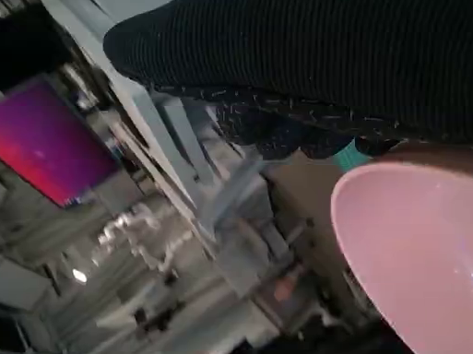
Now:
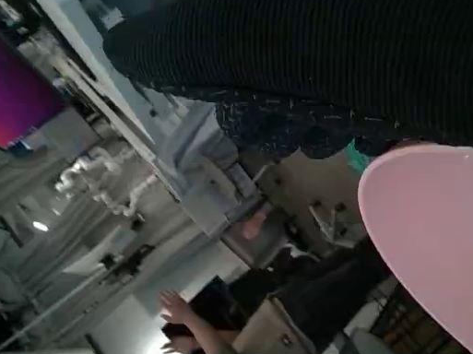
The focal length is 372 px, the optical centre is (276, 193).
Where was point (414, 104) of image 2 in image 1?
on the gripper
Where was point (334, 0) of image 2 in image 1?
on the gripper
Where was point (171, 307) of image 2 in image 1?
out of view
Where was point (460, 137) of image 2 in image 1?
on the gripper
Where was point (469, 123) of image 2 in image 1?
on the gripper
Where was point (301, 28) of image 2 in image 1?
on the gripper
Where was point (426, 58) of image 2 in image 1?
on the gripper
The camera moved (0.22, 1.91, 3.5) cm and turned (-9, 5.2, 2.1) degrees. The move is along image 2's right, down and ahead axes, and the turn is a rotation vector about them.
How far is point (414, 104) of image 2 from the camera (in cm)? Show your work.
In image 1: it moves with the camera, so can't triangulate
Estimated depth: about 5.5 cm
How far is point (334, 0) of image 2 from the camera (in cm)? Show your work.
In image 1: it moves with the camera, so can't triangulate
Estimated depth: about 5.5 cm
